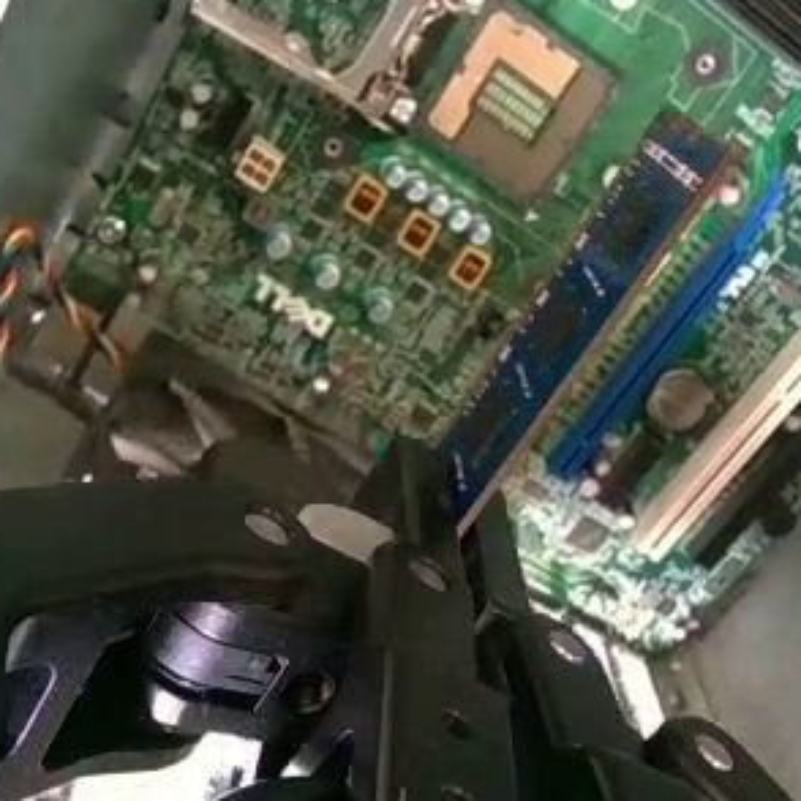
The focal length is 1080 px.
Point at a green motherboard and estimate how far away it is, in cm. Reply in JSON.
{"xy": [347, 222], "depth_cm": 31.9}
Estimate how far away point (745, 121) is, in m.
0.306
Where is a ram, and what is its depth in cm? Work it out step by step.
Position in the image: (603, 276)
Endpoints: (453, 478), (702, 134)
Size in pixels = sqrt((702 - 453)^2 + (478 - 134)^2) = 425 px
Real size ≈ 5.3 cm
Depth = focal length * real size / size in pixels = 1080 * 5.3 / 425 = 13.5 cm
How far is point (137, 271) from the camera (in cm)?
32.3
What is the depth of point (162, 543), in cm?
10.5
